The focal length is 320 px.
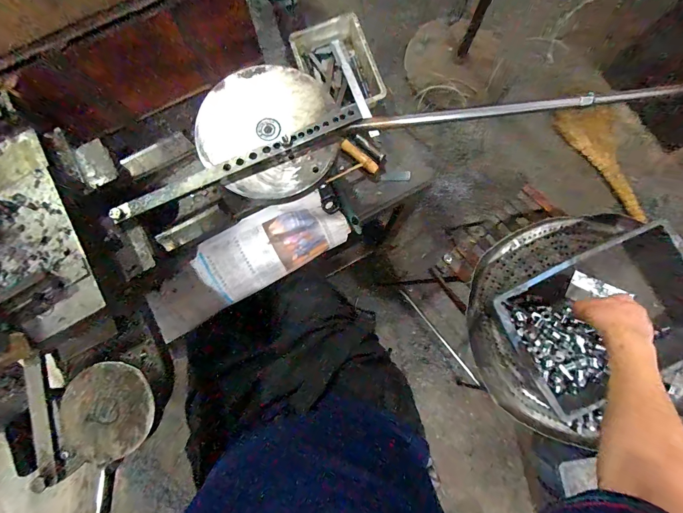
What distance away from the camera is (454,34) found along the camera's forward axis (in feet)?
4.13

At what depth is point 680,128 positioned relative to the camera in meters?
1.20

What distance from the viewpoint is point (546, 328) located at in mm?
518

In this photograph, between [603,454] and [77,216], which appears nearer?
[603,454]

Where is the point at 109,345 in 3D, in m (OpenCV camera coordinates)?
(-0.282, 0.108, 0.389)

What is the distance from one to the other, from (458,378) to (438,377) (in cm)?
6.7

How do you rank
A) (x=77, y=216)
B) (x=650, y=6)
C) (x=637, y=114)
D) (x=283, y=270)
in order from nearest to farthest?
(x=77, y=216)
(x=283, y=270)
(x=650, y=6)
(x=637, y=114)

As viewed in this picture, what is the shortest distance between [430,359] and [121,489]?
0.96 meters

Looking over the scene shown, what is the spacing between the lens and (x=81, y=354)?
1.214ft

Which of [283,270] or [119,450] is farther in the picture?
[283,270]

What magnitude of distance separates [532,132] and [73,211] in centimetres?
145.1

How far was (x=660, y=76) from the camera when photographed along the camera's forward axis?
1164 mm

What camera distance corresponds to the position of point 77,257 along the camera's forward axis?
0.34m

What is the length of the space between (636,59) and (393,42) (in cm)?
90.7

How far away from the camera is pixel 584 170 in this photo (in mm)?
1273

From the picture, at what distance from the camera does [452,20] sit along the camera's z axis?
122.2 cm

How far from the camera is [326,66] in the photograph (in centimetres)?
59.4

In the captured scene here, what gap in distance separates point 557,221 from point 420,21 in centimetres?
108.3

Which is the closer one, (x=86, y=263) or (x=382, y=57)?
(x=86, y=263)

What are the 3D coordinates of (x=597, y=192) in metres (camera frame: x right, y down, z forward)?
(1.028, -0.257, 1.287)

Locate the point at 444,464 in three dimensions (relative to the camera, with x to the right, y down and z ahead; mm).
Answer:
(364, 736, 1133)

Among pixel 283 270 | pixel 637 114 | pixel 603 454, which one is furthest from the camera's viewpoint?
pixel 637 114

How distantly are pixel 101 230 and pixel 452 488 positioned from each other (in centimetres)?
131.2
